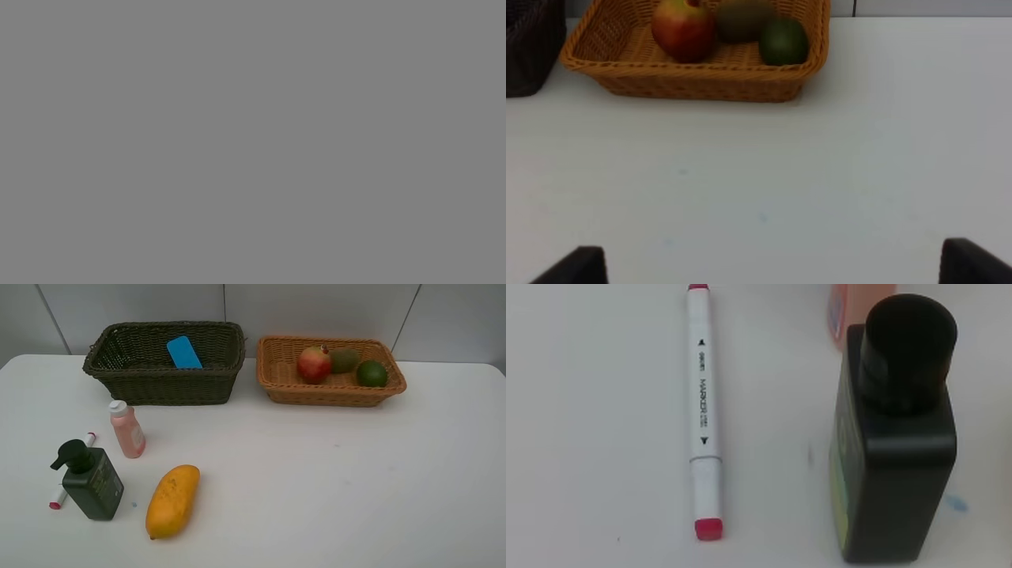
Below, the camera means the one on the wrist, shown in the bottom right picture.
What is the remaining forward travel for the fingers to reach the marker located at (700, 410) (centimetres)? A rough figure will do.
It's 27 centimetres.
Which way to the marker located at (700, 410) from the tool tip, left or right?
Pretty sure it's left.
